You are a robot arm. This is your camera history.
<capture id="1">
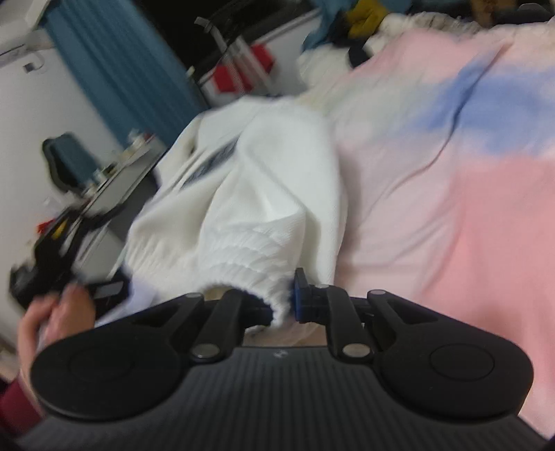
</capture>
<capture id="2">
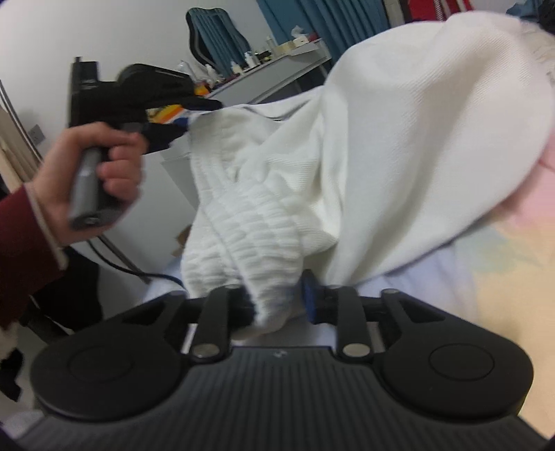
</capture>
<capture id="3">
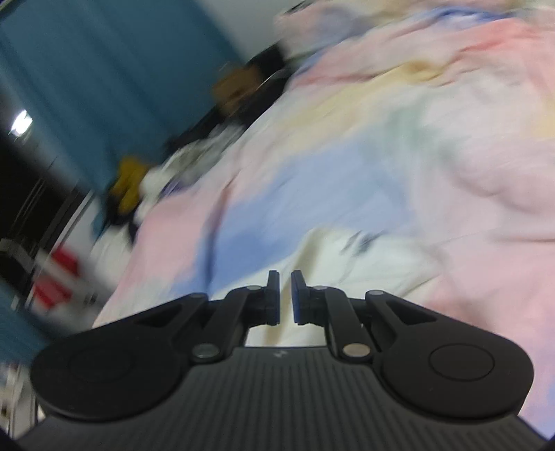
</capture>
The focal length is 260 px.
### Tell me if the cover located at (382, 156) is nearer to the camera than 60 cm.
Yes.

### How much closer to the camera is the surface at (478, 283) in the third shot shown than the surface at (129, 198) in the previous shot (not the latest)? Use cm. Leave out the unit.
8.5

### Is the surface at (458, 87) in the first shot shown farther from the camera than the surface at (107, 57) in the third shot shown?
No.

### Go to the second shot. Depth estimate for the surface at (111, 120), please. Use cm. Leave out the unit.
25.9

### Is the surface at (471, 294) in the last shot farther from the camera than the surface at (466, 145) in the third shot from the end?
No.

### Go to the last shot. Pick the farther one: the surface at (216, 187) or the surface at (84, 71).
surface at (84, 71)

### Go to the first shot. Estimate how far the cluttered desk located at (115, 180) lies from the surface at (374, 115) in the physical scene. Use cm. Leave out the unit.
153.3

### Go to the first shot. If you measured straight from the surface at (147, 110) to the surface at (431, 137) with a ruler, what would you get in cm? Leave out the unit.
201.2

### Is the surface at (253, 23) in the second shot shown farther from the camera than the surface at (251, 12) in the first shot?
Yes.

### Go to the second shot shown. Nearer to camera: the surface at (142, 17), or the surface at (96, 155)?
surface at (96, 155)

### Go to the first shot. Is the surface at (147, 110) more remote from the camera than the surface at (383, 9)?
Yes.

